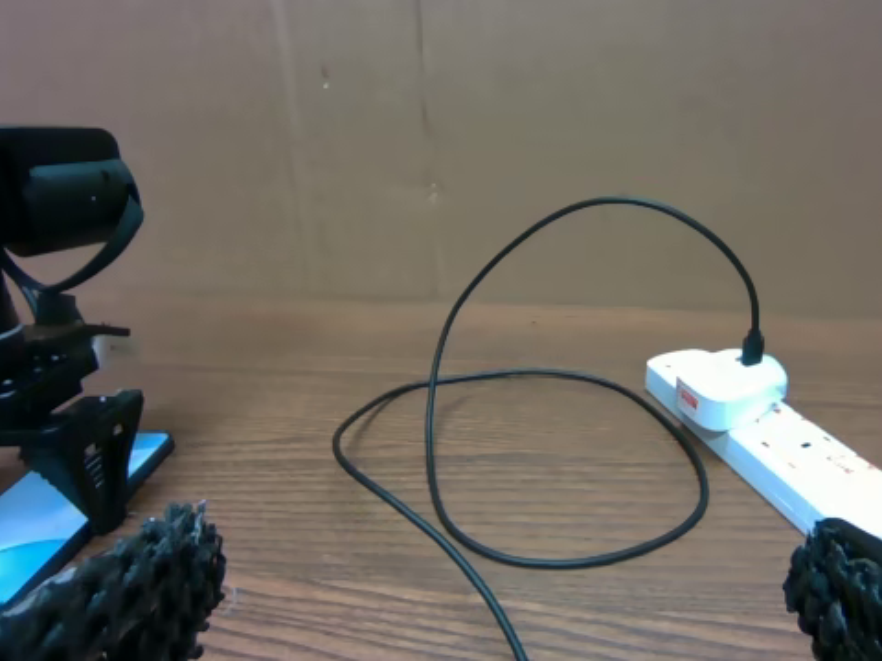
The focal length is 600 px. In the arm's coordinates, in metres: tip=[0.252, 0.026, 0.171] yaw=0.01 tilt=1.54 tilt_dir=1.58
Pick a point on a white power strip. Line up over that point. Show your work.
White power strip: pixel (813, 478)
Where the gripper would land: below the image
Gap right in the image ~ 0.165 m
Gap up in the image ~ 0.197 m
Image right, in the arm's axes = (cos(yaw), sin(yaw)) = (cos(0.01), sin(0.01)) = (1.000, 0.010)
Image up, in the arm's axes = (-sin(yaw), cos(yaw)) = (-0.010, 1.000)
Move = gap right * image right + gap up * image up = 0.165 * (1.000, 0.010) + 0.197 * (-0.010, 1.000) = (0.163, 0.199) m
Target = tip + move = (0.252, 0.026) + (0.163, 0.199) = (0.415, 0.225) m
Length of the move = sqrt(0.163**2 + 0.199**2) = 0.257 m
Lined up already (within 0.02 m)? 0.257 >= 0.02, so no
